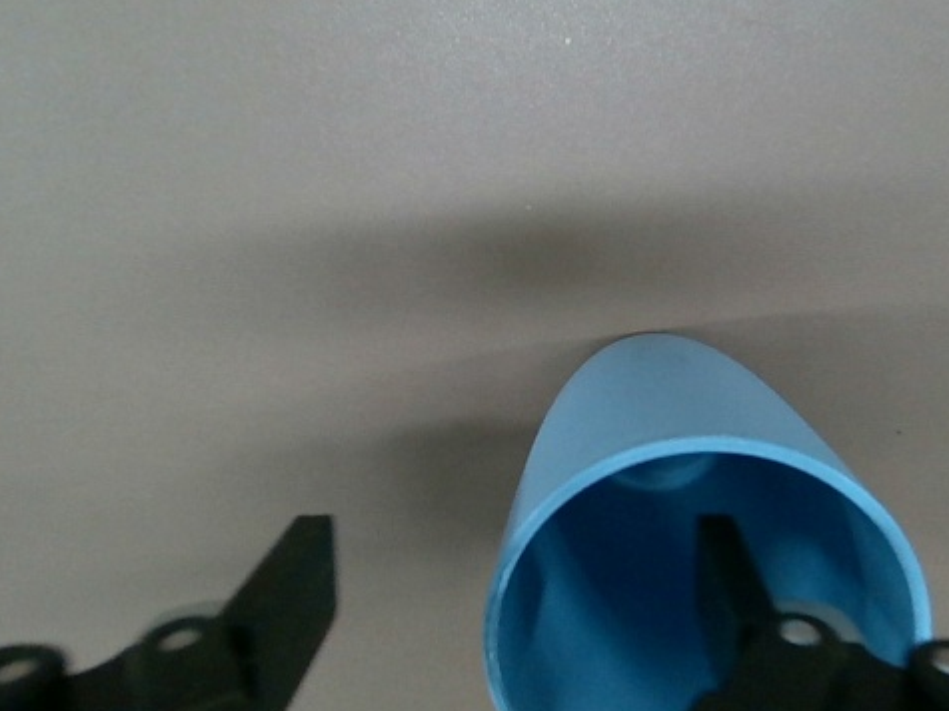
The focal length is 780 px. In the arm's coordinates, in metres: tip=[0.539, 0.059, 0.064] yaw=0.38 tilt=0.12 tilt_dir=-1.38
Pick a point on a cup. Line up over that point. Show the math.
Cup: at (668, 424)
Where the gripper would land: (515, 544)
Error right in the picture ~ 0.032 m
Error up in the picture ~ 0.030 m
Picture right, in the arm's axes = (cos(yaw), sin(yaw)) = (cos(0.38), sin(0.38)) = (0.929, 0.371)
Picture up, in the arm's axes = (-sin(yaw), cos(yaw)) = (-0.371, 0.929)
Move = error right * picture right + error up * picture up = 0.032 * (0.929, 0.371) + 0.030 * (-0.371, 0.929) = (0.019, 0.040) m
New position = tip + move = (0.539, 0.059) + (0.019, 0.040) = (0.558, 0.099) m
Length of the move = sqrt(0.019**2 + 0.040**2) = 0.044 m
Lined up before moving (within 0.02 m)? 0.044 >= 0.02, so no
